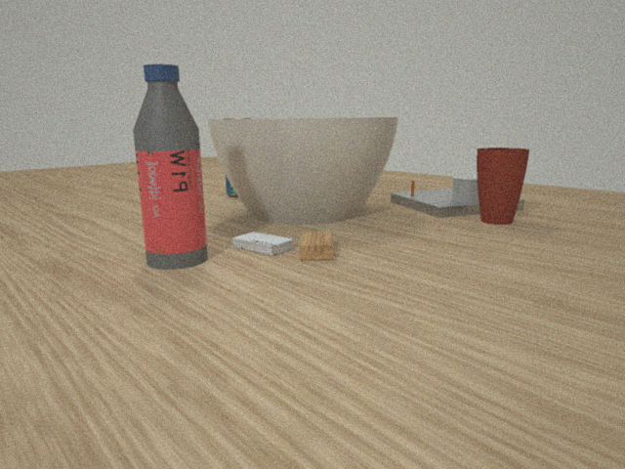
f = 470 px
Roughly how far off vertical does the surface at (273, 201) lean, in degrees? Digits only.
29
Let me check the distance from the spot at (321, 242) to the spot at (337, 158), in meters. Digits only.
0.138
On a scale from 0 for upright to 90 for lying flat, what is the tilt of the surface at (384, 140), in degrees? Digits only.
13
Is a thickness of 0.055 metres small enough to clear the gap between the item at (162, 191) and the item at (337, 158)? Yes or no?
Yes.
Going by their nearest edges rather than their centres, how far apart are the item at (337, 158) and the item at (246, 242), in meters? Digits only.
0.073
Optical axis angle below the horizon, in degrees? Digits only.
14
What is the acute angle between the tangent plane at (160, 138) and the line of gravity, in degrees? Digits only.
0
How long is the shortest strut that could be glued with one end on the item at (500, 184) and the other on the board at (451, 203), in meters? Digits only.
0.025
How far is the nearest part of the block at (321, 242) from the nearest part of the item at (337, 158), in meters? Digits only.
0.085
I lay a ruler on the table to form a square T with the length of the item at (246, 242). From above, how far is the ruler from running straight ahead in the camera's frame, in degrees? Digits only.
36
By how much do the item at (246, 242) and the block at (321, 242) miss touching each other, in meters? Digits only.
0.008
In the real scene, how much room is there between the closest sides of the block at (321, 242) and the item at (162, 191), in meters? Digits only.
0.090
